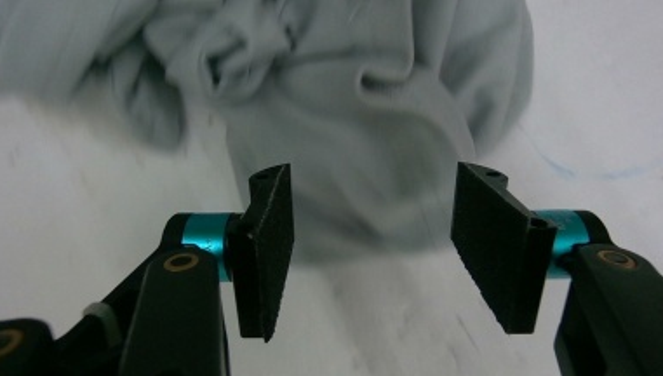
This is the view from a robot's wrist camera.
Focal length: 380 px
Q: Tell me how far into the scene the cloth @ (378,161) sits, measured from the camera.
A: Around 5.2 in.
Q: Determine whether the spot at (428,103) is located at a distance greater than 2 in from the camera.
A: Yes.
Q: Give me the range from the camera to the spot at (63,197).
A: Around 6.0 in.
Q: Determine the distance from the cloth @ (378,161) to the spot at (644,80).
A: Around 4.3 in.
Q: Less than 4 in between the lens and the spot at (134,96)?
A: No.
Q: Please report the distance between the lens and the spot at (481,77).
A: Around 5.3 in.
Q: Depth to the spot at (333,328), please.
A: Around 5.5 in.
